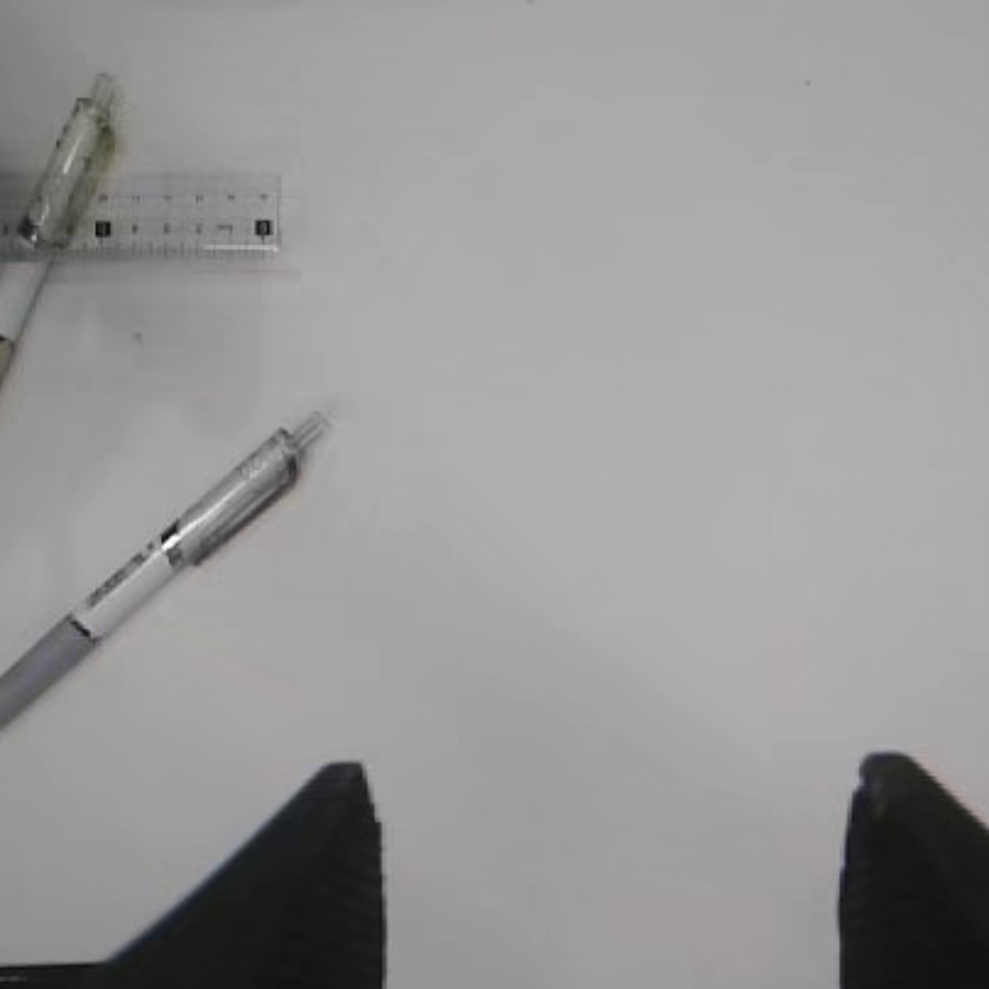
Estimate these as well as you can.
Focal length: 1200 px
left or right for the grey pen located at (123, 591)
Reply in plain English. Horizontally, the grey pen located at (123, 591) is offset from the gripper to the left.
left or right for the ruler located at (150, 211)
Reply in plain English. Horizontally, the ruler located at (150, 211) is offset from the gripper to the left.
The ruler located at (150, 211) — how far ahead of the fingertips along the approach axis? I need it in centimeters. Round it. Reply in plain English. Ignoring sideways offset, the ruler located at (150, 211) is ahead of the fingertips along the tool axis by 31 cm.
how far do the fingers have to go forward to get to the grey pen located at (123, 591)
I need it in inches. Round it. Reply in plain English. In the pointing direction, the distance still to close between the jaws and the grey pen located at (123, 591) is 9 in.
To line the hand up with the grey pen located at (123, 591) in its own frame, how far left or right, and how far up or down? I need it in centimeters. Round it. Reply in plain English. In the tool frame, pointing the fingers straight at the grey pen located at (123, 591) calls for a shift of 14 cm to the left and 9 cm down.
